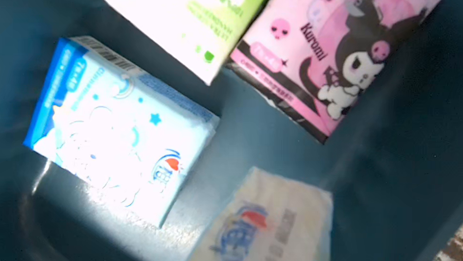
Determine the physical width of the blue-white packet at (116,126). 0.072 meters
Give me the depth of the blue-white packet at (116,126). 0.139 meters
